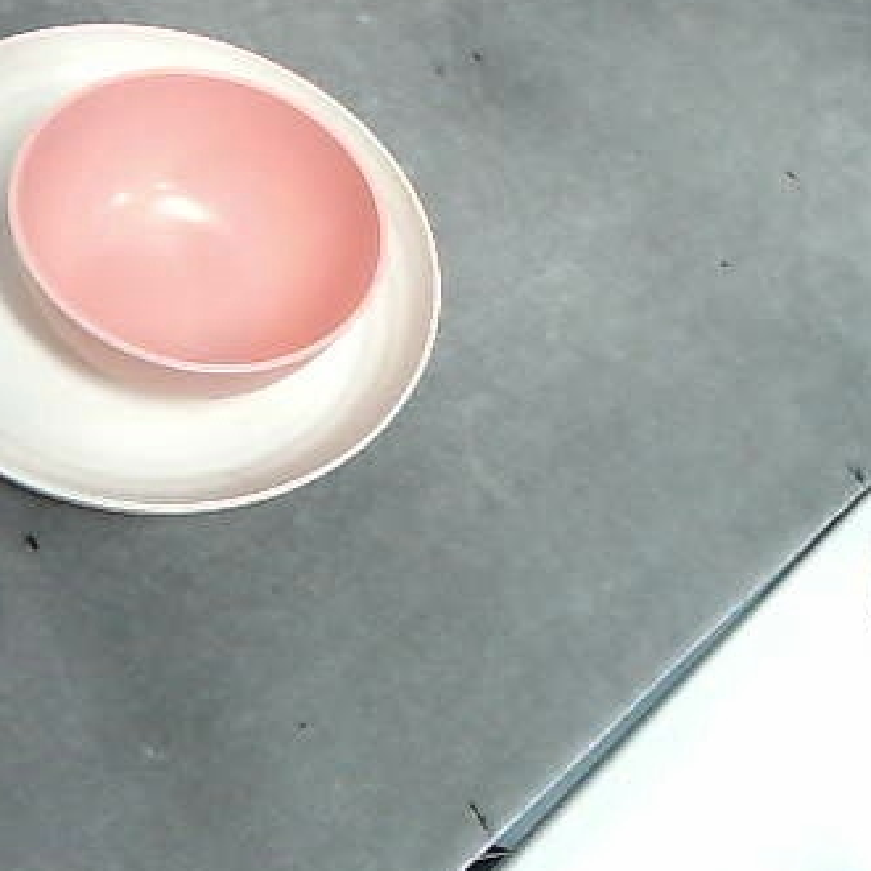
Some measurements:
Looking at the image, how far left or right of the fingertips is the bowl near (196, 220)? I need it in centimeters. Round it. Number only. Count right as positive. Answer: -9
how far ahead of the gripper tips is the bowl along its axis
I need it in centimeters. Round it. Number only. Answer: 32
